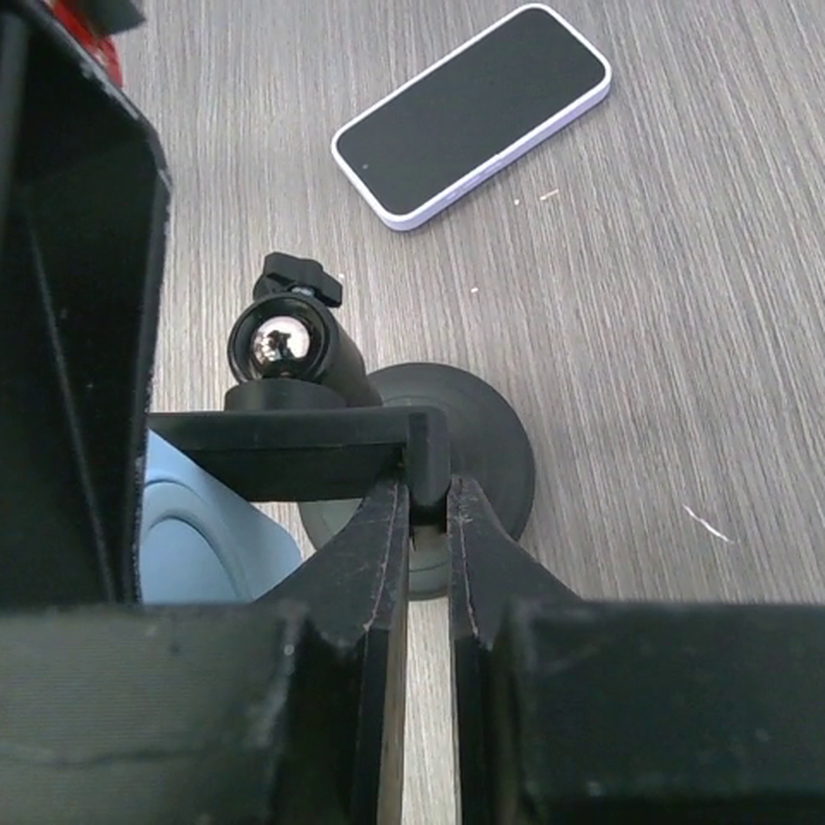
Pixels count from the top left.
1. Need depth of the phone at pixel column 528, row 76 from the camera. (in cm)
Around 36.8 centimetres.
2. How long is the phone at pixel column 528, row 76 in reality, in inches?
It's 5.9 inches long.
